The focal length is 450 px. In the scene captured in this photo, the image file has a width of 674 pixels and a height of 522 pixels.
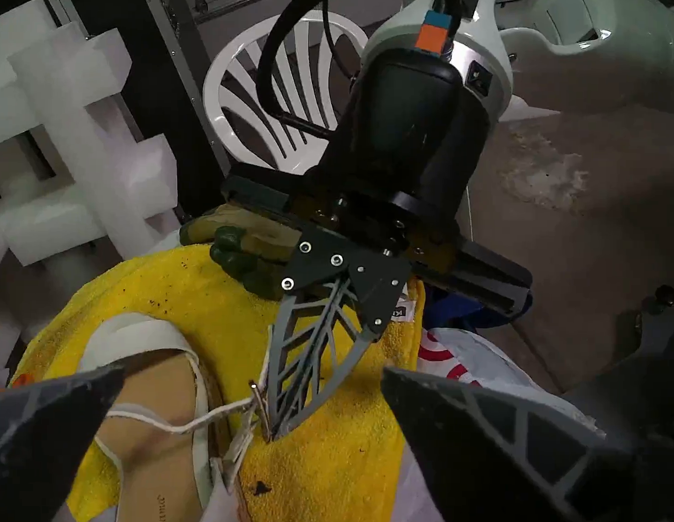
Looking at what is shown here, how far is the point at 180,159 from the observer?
120.7 centimetres

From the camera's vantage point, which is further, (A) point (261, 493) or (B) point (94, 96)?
(B) point (94, 96)

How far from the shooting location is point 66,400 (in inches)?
3.29

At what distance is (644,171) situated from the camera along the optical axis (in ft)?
5.42

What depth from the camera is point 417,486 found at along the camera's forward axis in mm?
230

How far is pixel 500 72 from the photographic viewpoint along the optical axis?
0.690 feet

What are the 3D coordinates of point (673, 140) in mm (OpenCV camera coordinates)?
(1354, -470, 1747)

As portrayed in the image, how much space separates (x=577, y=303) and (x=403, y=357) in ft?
3.98

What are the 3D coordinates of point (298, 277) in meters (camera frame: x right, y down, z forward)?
(-0.015, 0.007, 0.196)

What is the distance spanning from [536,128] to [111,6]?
1.71 metres

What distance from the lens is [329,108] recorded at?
1.38 meters

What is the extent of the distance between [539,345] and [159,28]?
49.98 inches

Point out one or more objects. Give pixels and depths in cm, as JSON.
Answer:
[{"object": "yellow towel", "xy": [321, 514], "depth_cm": 21.6}]

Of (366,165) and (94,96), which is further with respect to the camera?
(94,96)

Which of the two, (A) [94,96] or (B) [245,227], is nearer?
(B) [245,227]

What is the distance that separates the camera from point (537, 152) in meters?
1.83

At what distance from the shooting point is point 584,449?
74 millimetres

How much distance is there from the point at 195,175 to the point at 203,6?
2059 mm
